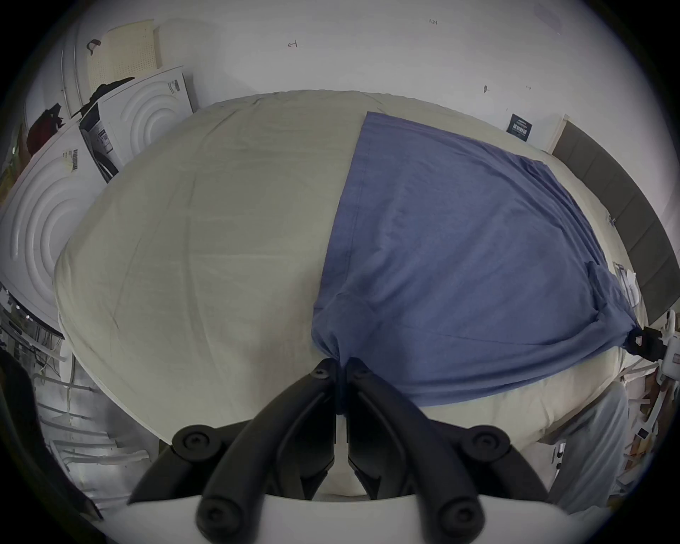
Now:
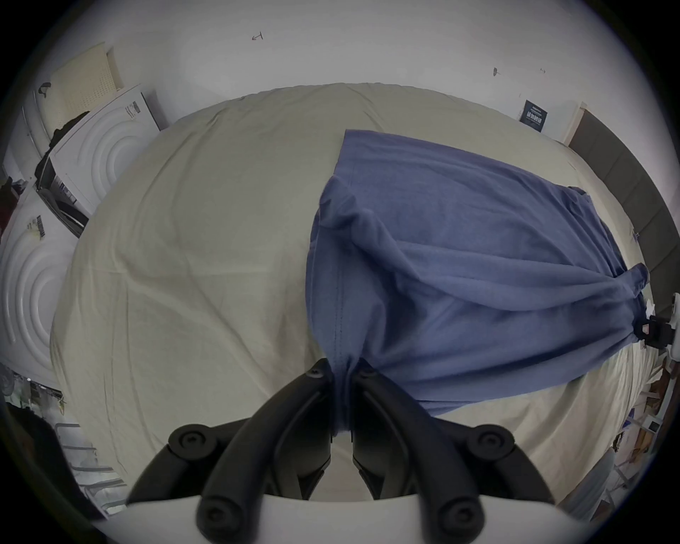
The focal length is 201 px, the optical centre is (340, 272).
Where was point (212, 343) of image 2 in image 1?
[287, 181]
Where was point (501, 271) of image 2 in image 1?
[464, 175]
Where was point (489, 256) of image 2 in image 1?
[456, 169]
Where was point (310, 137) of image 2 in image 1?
[342, 115]
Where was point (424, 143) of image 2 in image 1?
[417, 125]
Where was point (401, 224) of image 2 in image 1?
[402, 150]
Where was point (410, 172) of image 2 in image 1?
[407, 134]
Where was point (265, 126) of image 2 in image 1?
[306, 108]
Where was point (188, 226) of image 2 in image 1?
[261, 143]
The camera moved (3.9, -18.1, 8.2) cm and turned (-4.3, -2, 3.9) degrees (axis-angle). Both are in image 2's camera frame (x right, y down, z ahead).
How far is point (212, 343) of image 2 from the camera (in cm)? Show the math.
In image 1: (287, 181)
Lens distortion: too large to triangulate
Depth ≈ 13.6 cm
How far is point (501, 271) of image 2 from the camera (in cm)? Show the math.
In image 1: (464, 175)
Lens distortion: too large to triangulate
Depth ≈ 15.0 cm
